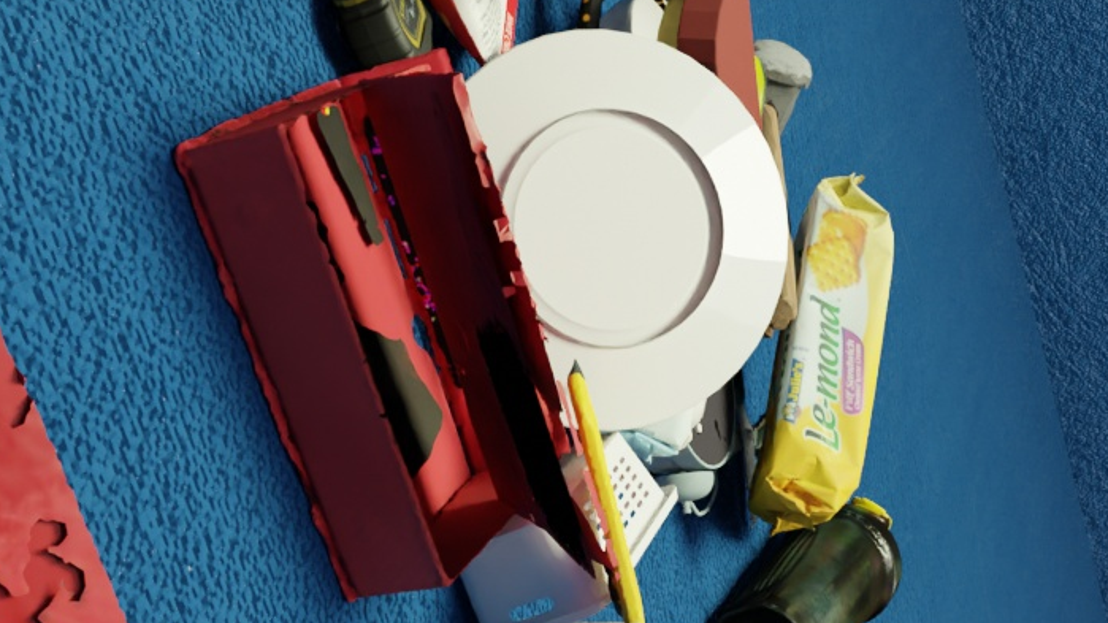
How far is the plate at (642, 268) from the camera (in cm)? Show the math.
Edge pixels: (621, 109), (621, 430)
Physical size ~ 16.6 cm
Size in pixels = 430 - 109 = 321 px
Focal length ~ 1450 px
Depth = focal length * physical size / size in pixels = 1450 * 16.6 / 321 = 75.0 cm
